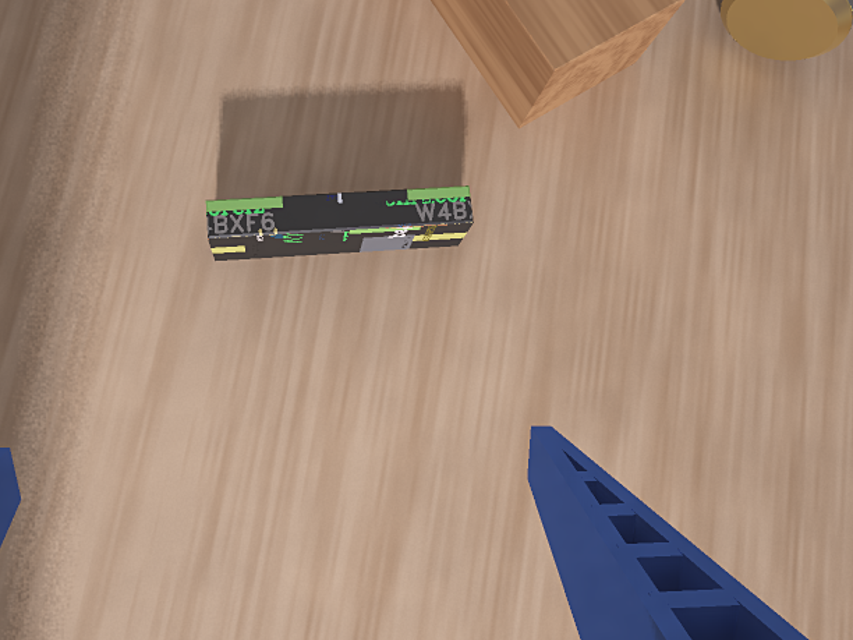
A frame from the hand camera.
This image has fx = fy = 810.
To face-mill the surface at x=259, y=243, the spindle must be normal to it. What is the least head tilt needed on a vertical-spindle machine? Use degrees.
about 90°
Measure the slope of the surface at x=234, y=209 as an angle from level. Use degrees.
about 0°
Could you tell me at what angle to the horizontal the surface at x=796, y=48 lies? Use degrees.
about 90°
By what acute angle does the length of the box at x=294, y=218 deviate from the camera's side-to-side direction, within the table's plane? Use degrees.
about 6°
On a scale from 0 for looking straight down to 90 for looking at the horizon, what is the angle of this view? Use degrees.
about 15°
